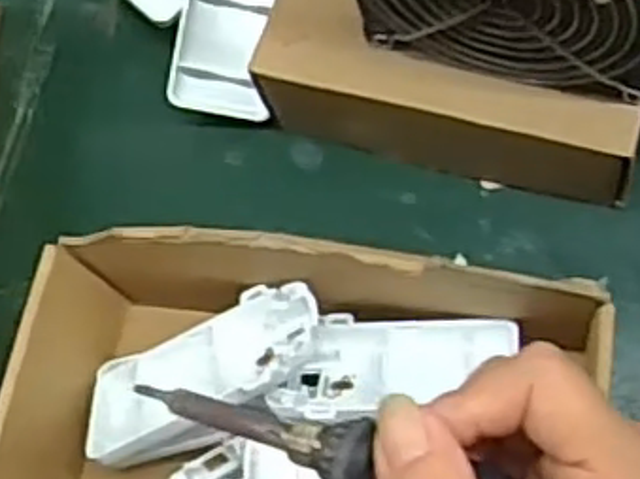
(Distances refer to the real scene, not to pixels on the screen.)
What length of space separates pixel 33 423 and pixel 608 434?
0.228 metres

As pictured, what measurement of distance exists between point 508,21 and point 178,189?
0.607 ft

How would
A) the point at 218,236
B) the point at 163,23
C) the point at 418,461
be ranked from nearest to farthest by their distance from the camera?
the point at 418,461 → the point at 218,236 → the point at 163,23

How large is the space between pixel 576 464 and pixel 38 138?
1.082ft

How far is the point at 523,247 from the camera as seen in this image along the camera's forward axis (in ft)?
1.481

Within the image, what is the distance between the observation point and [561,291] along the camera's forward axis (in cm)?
37.5

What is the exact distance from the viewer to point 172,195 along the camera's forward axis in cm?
50.2

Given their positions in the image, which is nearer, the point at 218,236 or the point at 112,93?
the point at 218,236

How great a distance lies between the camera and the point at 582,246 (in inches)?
17.54

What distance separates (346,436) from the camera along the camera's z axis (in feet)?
0.941

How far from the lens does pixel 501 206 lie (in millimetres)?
462

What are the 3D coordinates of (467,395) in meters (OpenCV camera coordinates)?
(0.039, 0.041, 0.275)

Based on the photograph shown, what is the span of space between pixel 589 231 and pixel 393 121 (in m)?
0.097

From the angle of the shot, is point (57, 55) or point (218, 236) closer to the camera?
point (218, 236)

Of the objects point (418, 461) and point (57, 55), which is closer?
point (418, 461)

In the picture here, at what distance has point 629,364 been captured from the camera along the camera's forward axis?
42.3 centimetres

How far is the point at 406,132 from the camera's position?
0.456 meters

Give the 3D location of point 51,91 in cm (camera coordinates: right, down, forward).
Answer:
(-12.0, -6.9, 52.0)

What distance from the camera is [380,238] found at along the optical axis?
470 millimetres

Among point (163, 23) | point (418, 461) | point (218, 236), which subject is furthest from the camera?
point (163, 23)

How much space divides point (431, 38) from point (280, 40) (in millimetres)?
69

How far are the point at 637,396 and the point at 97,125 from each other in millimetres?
273

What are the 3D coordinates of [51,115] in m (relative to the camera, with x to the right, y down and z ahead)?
(-0.119, -0.057, 0.516)
